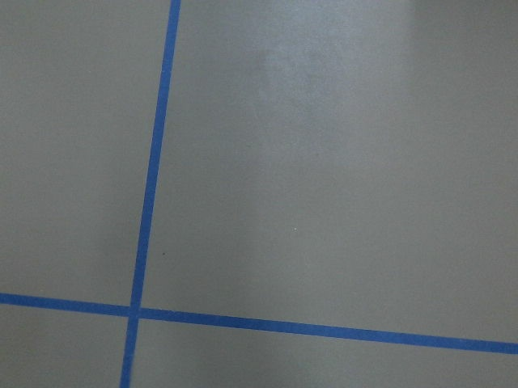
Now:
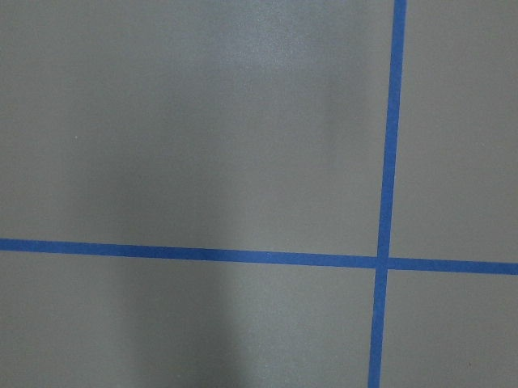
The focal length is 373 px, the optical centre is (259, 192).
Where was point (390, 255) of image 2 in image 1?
out of view
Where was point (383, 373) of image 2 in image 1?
out of view
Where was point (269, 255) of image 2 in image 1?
[462, 341]
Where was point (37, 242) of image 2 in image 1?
[256, 320]
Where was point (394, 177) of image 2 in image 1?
out of view
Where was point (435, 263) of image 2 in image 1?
out of view
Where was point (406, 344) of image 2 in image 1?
out of view
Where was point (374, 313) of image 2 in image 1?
out of view
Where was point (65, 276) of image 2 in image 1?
[278, 352]
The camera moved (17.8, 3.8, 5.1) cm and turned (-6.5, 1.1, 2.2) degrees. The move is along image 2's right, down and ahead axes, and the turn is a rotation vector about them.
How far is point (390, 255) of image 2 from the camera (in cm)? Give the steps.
In image 1: out of view, so can't triangulate
Depth ≈ 31.5 cm
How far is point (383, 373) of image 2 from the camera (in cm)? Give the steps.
In image 1: out of view, so can't triangulate
Depth ≈ 31.9 cm
